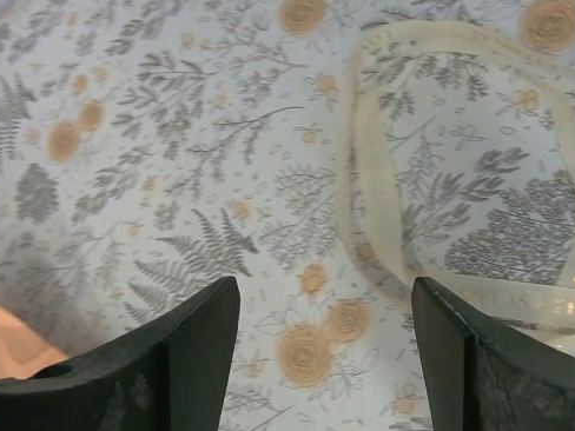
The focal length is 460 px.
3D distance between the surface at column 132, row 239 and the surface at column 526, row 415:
38.8 cm
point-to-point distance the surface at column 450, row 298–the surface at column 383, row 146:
22.4 cm
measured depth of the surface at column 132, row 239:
41.1 cm
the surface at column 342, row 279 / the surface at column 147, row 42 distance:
28.2 cm
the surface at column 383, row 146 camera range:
32.6 cm
